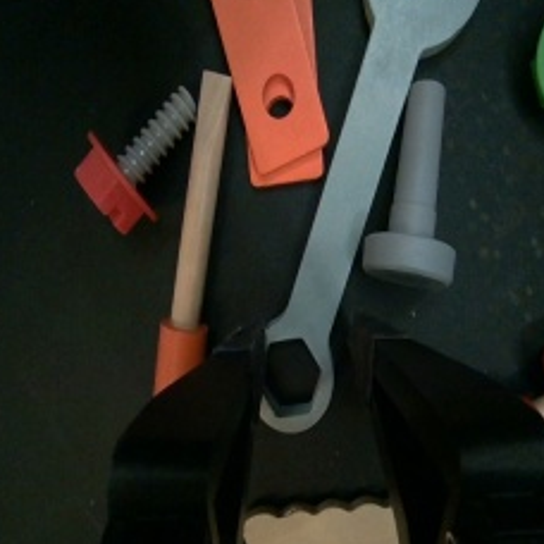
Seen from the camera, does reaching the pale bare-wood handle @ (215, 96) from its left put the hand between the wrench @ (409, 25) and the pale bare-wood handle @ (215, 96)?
no

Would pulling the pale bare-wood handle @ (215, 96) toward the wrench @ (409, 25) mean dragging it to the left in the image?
no

